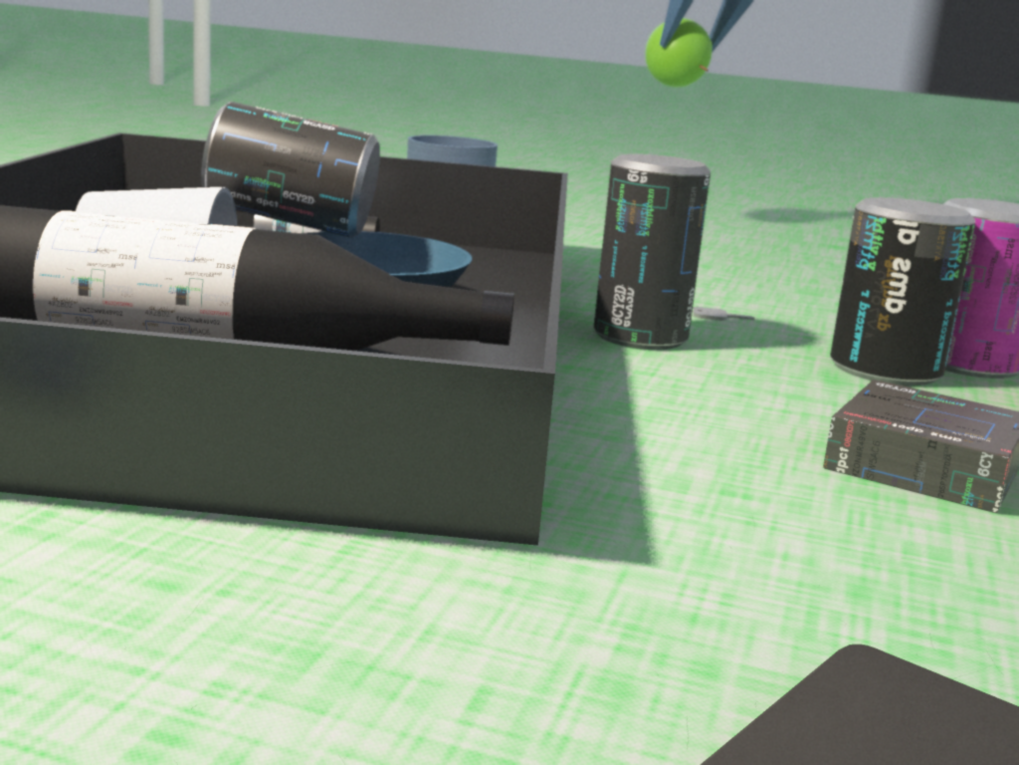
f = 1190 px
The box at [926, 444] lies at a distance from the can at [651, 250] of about 251 millimeters.
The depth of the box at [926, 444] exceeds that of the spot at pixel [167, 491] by 82 millimeters.
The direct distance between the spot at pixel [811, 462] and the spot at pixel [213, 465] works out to 305 millimeters.
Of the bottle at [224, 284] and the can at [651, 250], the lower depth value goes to the bottle.
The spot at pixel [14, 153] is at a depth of 1370 millimeters.
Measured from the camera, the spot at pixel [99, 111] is 1845 millimeters away.
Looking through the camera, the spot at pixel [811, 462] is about 613 millimeters away.
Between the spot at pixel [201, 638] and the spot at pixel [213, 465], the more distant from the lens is the spot at pixel [213, 465].
